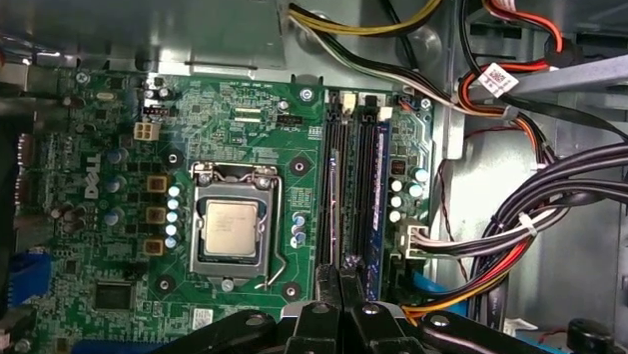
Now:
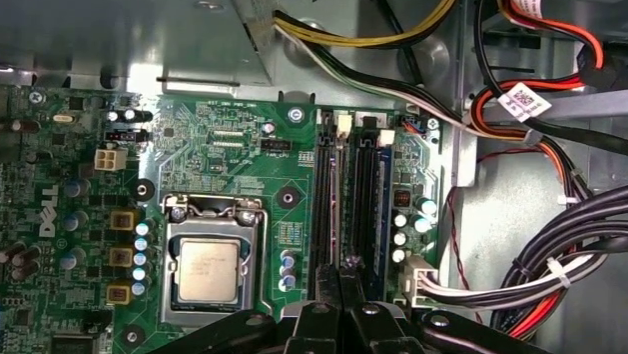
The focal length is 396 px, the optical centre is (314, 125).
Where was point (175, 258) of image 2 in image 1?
[202, 217]
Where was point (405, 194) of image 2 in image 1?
[401, 164]
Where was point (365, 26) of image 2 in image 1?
[367, 17]
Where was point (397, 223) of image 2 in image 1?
[394, 188]
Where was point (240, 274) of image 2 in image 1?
[257, 231]
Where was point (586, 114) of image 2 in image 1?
[544, 87]
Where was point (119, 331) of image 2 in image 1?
[153, 280]
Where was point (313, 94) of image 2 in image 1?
[321, 77]
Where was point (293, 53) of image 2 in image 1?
[303, 41]
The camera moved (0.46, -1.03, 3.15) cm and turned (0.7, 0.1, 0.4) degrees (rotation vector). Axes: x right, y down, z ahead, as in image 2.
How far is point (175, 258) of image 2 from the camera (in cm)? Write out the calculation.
Same point in image 1: (202, 217)
Lens distortion: small
With the camera's turn undone = (202, 217) rotated by (-0.7, -0.1, -0.4) degrees = (202, 223)
Parallax in y = 223 - 258 = -35 px
Pixels from centre = 223 - 125 = 98 px
Depth = (focal length * move down - pixels from centre * move ahead) / parallax = (396 * (-1.03) - 98 * 3.15) / (-35) = (-407.88 - 308.7) / (-35) = -716.58 / (-35) = 20.5 cm
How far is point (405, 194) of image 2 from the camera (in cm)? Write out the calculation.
Same point in image 1: (401, 164)
Lens distortion: small
With the camera's turn undone = (401, 164) rotated by (-0.7, -0.1, -0.4) degrees = (401, 168)
Parallax in y = 168 - 194 = -26 px
Pixels from centre = 168 - 125 = 43 px
Depth = (focal length * move down - pixels from centre * move ahead) / parallax = (396 * (-1.03) - 43 * 3.15) / (-26) = (-407.88 - 135.45) / (-26) = -543.33 / (-26) = 20.9 cm
